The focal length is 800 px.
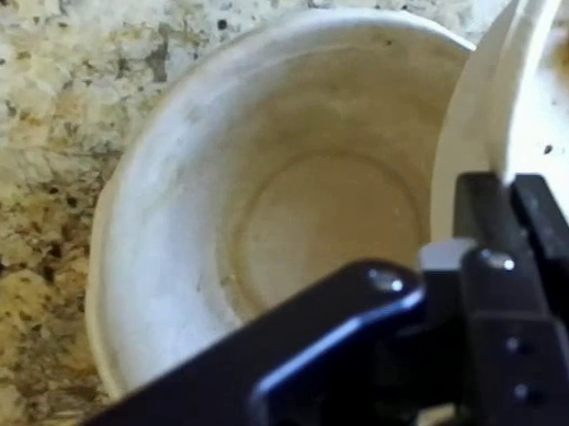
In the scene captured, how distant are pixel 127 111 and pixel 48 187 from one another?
4.6 centimetres

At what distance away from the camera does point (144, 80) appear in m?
0.350

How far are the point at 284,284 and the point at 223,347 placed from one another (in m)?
0.263

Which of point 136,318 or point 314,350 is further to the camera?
point 136,318

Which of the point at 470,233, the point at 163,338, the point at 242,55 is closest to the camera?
the point at 470,233

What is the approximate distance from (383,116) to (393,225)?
2.11 inches

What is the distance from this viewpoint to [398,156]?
1.183ft

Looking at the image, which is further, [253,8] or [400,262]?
[400,262]

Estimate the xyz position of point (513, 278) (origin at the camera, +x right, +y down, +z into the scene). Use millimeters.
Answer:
(35, 10, 121)

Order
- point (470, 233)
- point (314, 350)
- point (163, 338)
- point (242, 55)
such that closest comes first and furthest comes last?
point (314, 350) → point (470, 233) → point (242, 55) → point (163, 338)

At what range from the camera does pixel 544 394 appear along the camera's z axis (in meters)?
0.088

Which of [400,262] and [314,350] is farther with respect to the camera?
[400,262]

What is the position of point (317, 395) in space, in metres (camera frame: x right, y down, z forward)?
(0.004, 0.024, 0.106)

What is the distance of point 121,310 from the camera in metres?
0.315

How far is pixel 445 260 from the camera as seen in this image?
0.446 feet

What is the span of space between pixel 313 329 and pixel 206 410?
0.020m

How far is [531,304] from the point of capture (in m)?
0.112

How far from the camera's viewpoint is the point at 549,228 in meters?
0.142

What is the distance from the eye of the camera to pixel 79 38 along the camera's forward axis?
343 mm

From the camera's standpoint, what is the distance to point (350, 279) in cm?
12.1

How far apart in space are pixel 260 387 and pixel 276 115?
24.9cm

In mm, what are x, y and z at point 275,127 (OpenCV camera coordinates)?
(-3, -37, 344)

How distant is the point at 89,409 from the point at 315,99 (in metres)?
0.169
